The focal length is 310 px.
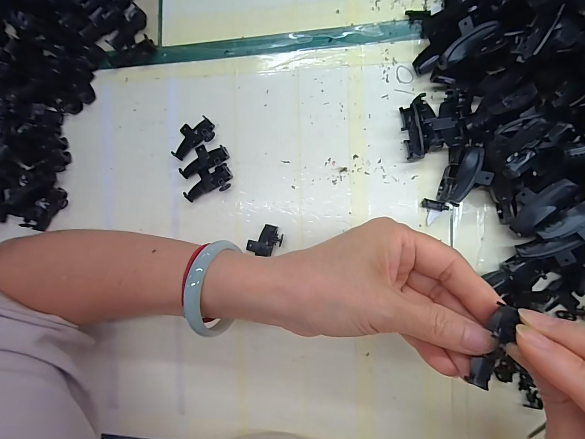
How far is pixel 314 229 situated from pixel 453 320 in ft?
0.381

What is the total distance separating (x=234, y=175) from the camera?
25.4 centimetres

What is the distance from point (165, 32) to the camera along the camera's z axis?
0.272m

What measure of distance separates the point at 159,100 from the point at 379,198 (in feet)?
0.674

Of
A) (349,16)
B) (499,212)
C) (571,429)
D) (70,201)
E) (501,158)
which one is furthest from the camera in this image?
(70,201)

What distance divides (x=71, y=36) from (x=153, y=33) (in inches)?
2.83

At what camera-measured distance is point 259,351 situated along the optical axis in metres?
0.242

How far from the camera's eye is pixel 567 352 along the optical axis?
0.125 m

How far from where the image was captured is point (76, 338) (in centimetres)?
21.2

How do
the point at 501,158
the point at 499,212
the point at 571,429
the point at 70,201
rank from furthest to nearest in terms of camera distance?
the point at 70,201
the point at 499,212
the point at 501,158
the point at 571,429

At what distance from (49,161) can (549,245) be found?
39.0 centimetres

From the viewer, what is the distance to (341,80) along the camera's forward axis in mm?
245

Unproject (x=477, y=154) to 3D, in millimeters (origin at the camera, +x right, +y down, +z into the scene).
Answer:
(125, -44, 207)

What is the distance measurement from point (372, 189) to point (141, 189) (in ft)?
0.644

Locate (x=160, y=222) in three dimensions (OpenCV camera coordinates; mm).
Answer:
(-113, 3, 264)

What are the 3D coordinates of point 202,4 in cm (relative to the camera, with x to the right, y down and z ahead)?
(-7.9, -18.8, 26.9)

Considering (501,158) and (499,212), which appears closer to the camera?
(501,158)

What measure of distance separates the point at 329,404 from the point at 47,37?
397 mm

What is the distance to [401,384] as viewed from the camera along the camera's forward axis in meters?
0.228

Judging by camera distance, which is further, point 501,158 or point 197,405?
point 197,405

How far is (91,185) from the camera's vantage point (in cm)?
27.5

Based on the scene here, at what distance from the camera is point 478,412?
21.9cm

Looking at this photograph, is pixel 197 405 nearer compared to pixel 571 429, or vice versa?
pixel 571 429
